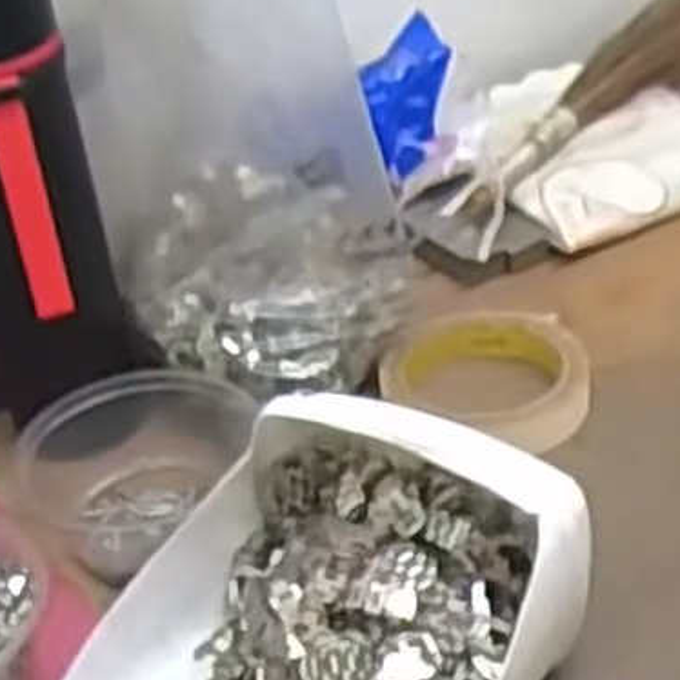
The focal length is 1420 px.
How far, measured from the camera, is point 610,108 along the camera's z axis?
0.874 m

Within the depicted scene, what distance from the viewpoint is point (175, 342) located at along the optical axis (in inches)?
26.01

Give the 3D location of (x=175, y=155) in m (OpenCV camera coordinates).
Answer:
(-0.084, -0.093, 0.730)

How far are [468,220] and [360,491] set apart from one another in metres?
0.272

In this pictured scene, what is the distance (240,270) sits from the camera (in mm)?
693

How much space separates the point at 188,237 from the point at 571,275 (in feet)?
0.677

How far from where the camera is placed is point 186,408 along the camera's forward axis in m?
0.693

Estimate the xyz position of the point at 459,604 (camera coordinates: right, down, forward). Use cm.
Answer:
(4.3, 9.6, 51.3)

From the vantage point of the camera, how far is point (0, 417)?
0.687m

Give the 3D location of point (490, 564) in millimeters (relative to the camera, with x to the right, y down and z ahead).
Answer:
(55, 83, 522)

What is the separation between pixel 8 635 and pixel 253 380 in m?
0.193

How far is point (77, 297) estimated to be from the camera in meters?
0.640

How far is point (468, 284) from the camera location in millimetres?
774

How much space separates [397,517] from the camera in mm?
534

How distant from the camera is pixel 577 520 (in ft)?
1.645

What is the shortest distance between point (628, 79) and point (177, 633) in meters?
0.495

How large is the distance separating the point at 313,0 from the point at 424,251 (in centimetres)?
19.8
